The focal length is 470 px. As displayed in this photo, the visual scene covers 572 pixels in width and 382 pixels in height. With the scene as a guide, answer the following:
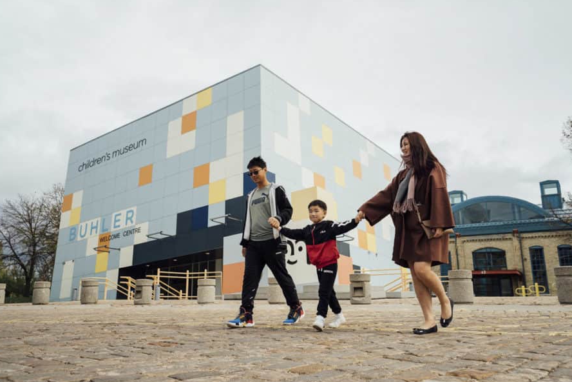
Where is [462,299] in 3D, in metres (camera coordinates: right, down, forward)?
(4.45, 2.74, 11.74)

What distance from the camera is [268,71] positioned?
26568 mm

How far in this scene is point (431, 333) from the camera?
4499mm

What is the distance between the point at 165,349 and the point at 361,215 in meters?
2.46

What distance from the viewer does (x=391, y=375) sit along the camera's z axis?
2.49 meters

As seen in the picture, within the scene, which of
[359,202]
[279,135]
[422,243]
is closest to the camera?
[422,243]

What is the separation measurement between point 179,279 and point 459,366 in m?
26.4

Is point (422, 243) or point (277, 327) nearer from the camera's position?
point (422, 243)

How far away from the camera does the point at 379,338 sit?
4.15 meters

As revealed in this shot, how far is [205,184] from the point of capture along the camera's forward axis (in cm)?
2661

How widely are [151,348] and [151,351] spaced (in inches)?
7.1

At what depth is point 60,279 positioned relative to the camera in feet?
108

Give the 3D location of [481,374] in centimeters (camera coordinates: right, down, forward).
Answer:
(104, 97, 247)

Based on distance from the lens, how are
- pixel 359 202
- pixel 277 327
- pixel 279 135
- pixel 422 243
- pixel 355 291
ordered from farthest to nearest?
1. pixel 359 202
2. pixel 279 135
3. pixel 355 291
4. pixel 277 327
5. pixel 422 243

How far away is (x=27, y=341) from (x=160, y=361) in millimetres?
2145

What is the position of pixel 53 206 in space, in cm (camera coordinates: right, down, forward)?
(-1895, 123, 3814)

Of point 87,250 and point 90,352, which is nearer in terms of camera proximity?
point 90,352

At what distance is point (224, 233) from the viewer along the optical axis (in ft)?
82.0

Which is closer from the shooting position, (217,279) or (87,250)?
(217,279)

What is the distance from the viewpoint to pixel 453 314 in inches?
301

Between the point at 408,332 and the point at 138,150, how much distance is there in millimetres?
29168

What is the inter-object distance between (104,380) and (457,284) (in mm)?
10937

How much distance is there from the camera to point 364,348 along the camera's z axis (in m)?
3.50
